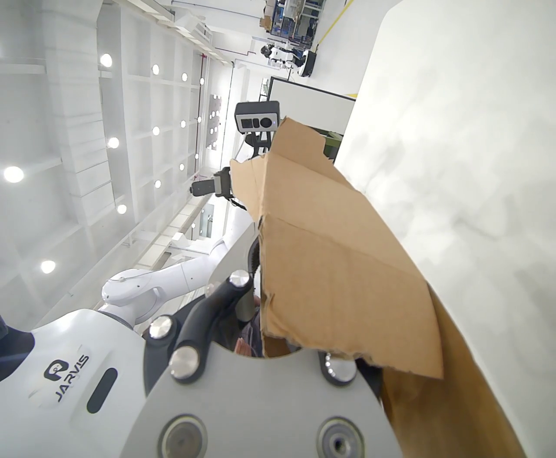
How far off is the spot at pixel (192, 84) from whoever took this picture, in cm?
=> 656.9 centimetres
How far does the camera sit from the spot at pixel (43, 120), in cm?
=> 336.1 centimetres
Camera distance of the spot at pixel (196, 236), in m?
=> 6.445 metres
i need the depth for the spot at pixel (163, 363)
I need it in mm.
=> 63 millimetres
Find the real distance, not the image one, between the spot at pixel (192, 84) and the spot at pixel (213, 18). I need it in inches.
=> 83.9 inches
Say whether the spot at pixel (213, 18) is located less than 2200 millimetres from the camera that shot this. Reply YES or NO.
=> NO
